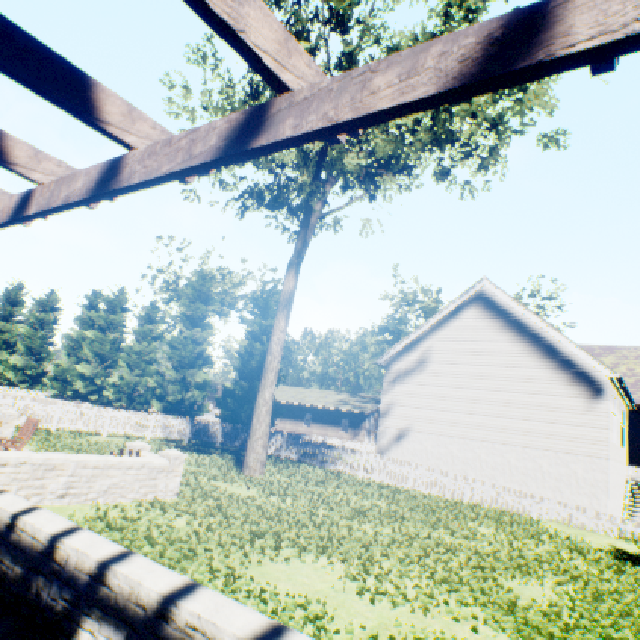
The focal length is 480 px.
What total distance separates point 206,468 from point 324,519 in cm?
780

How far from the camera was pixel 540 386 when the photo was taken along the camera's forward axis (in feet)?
72.4

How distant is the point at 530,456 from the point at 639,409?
1150cm

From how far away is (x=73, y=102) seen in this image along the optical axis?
5.55 ft

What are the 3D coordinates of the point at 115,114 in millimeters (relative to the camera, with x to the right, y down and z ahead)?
(-800, -803, 1830)

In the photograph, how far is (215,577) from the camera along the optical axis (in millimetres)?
6651

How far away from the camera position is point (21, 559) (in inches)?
177

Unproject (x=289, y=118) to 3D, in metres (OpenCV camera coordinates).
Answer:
(-0.09, -0.60, 1.44)

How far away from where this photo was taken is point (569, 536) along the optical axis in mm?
16379

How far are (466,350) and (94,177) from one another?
78.0ft

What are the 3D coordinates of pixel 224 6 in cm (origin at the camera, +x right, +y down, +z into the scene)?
(-25, -81, 122)

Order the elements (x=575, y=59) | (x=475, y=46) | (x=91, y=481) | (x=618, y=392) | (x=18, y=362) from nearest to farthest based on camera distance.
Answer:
(x=575, y=59) < (x=475, y=46) < (x=91, y=481) < (x=618, y=392) < (x=18, y=362)

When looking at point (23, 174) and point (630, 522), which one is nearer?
point (23, 174)

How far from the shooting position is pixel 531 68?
3.46 ft

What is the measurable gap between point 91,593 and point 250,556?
177 inches

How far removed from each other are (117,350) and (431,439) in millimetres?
32878

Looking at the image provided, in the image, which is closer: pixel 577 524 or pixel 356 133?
pixel 356 133

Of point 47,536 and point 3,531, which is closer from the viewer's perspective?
point 47,536

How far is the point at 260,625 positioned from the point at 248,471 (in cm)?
1485

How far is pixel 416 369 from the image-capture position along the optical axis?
25.5 m

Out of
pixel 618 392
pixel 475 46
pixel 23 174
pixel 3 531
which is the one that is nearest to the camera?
pixel 475 46

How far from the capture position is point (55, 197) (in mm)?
2239

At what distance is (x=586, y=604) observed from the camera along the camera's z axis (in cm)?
947
